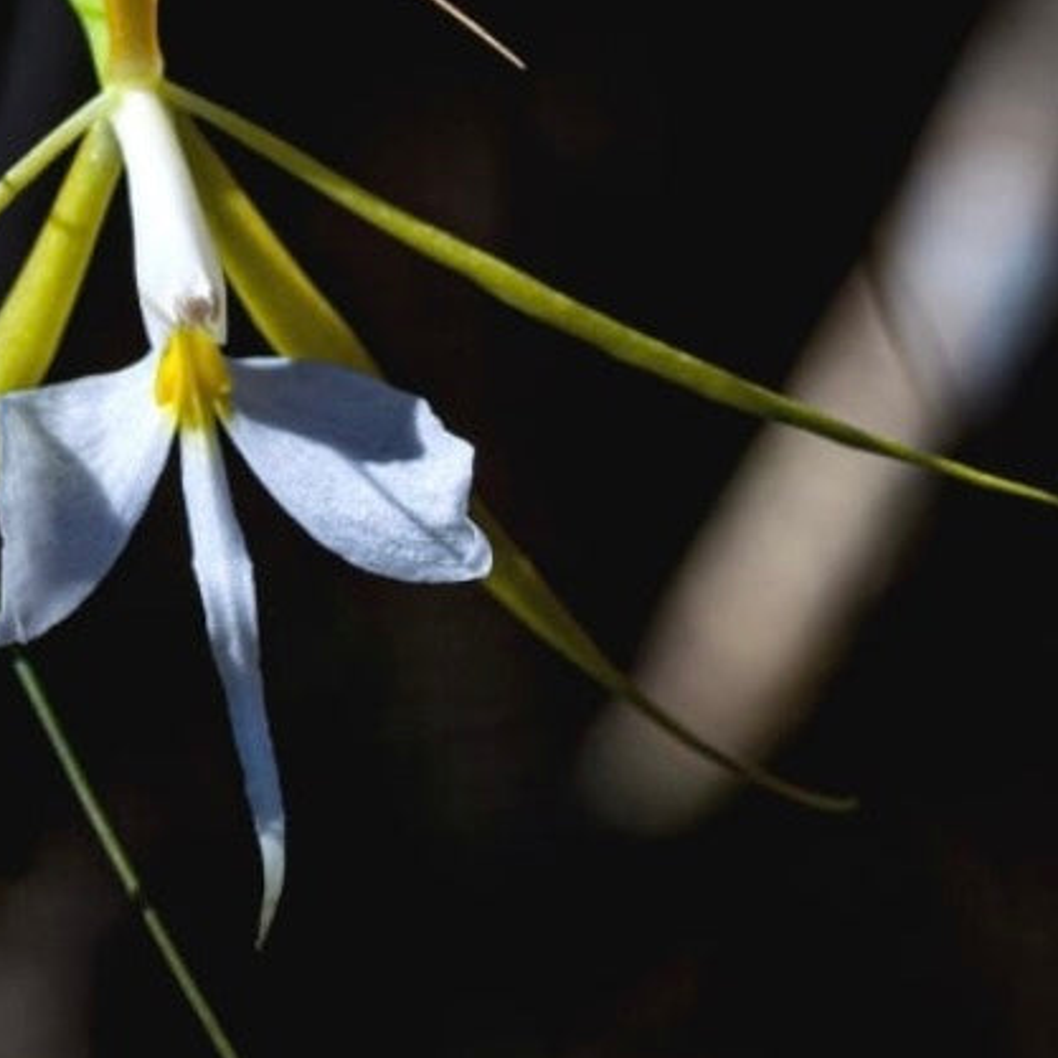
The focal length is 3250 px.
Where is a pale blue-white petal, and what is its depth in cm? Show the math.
Location: (234, 643)
Edge pixels: (199, 430), (265, 932)
Size in pixels = sqrt((265 - 199)**2 + (932 - 430)**2) = 506 px
Actual size ~ 2.7 cm
Depth = focal length * actual size / size in pixels = 3250 * 2.7 / 506 = 17.3 cm
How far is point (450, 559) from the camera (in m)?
0.174
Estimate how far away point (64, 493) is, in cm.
17.4
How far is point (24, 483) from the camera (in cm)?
17.2
